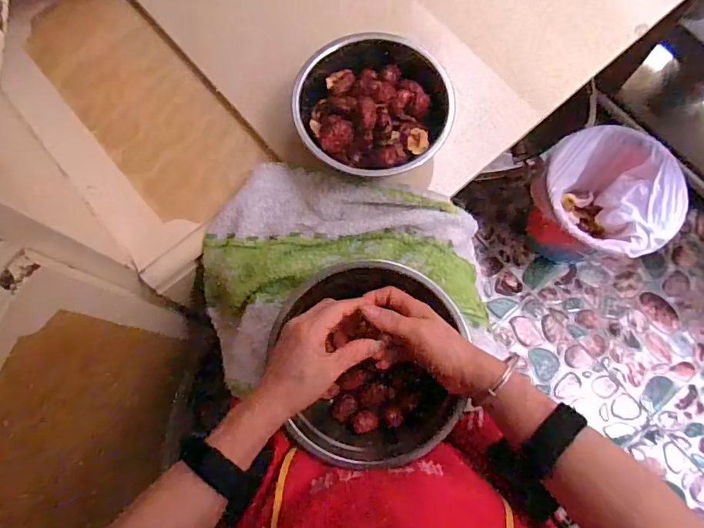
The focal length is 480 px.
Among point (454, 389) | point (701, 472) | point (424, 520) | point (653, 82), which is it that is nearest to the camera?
point (424, 520)

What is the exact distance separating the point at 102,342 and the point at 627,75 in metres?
1.05

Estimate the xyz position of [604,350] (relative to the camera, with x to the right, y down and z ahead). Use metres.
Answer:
(0.473, 0.162, 0.891)

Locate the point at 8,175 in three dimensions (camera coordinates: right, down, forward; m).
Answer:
(-0.378, -0.097, 0.524)

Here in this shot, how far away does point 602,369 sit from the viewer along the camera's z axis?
0.88m

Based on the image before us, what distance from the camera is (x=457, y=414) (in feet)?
1.47

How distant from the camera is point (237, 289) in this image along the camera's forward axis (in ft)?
1.72

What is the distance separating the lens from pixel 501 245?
951 millimetres

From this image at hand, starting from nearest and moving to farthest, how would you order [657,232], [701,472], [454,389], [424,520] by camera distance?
1. [424,520]
2. [454,389]
3. [657,232]
4. [701,472]

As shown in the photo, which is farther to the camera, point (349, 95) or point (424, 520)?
point (349, 95)

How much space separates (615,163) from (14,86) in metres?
0.89

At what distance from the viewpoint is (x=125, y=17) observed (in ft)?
1.98

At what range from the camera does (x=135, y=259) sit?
1.738ft

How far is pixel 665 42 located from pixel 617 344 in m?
0.56

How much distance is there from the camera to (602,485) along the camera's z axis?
33.7 cm

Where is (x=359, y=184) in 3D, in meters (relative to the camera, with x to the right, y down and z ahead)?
(0.008, -0.086, 0.513)

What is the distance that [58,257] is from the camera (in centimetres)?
40.7

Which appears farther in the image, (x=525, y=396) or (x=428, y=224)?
(x=428, y=224)

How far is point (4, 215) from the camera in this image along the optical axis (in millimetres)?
345

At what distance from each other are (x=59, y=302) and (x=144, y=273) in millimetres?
114

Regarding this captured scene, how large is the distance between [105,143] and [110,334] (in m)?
0.23

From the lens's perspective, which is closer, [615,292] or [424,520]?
[424,520]

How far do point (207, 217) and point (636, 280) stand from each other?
0.82m
